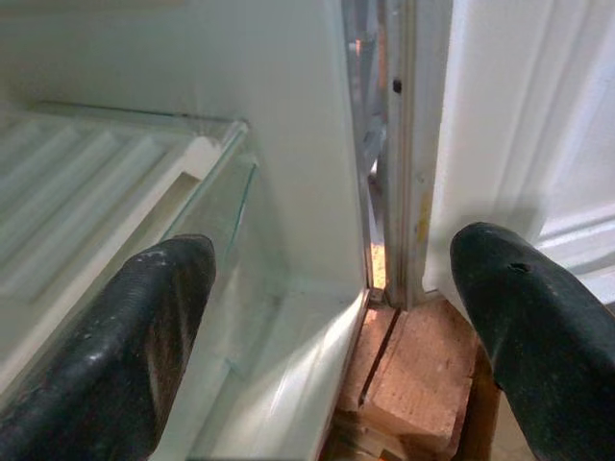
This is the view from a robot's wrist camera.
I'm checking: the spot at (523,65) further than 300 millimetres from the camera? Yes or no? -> no
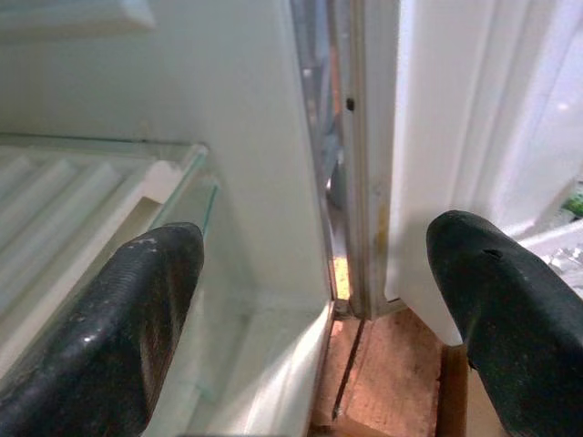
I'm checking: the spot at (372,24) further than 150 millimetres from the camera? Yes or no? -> yes
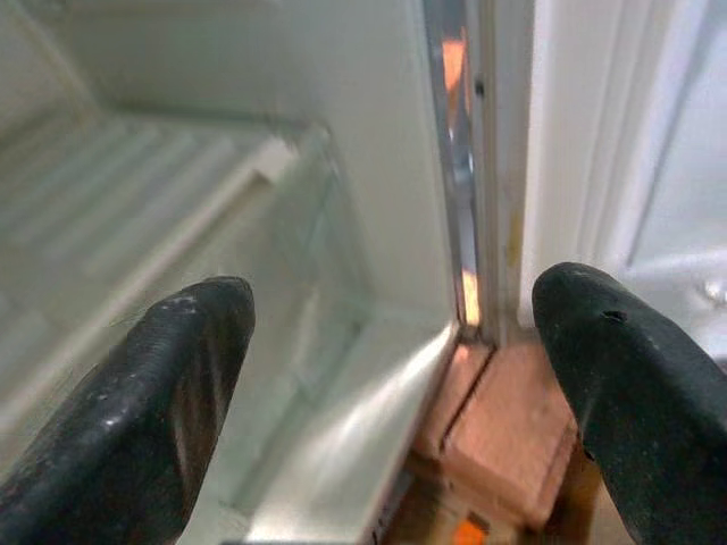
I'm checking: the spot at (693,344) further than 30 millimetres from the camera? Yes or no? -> yes
